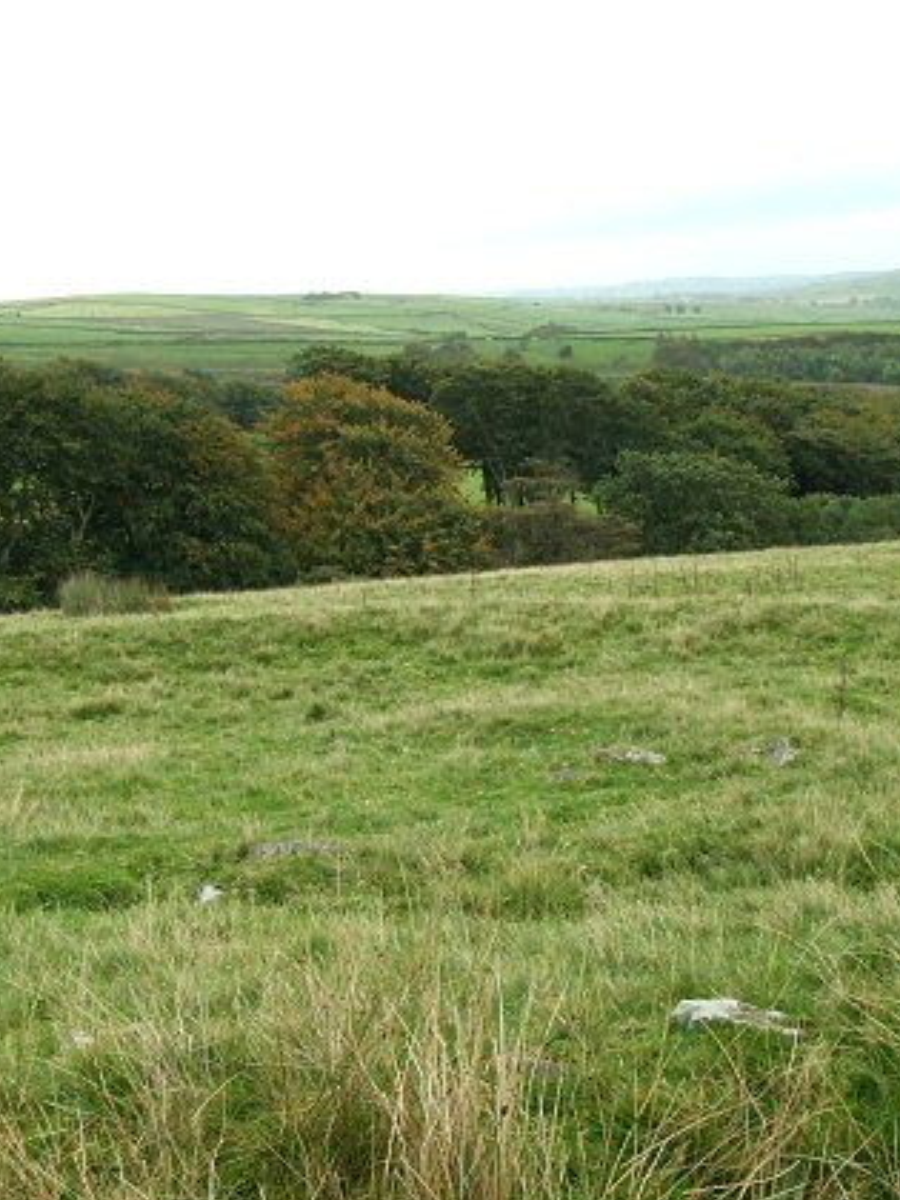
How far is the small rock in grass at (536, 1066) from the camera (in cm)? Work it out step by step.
Endpoints: (498, 1055), (567, 1076)
Physical size ≈ 20.6 cm
Apparent size = √((567 - 498)² + (1076 - 1055)²) = 72 px
Focal length ≈ 1200 px
Depth = focal length · physical size / apparent size = 1200 · 20.6 / 72 = 343.3 cm
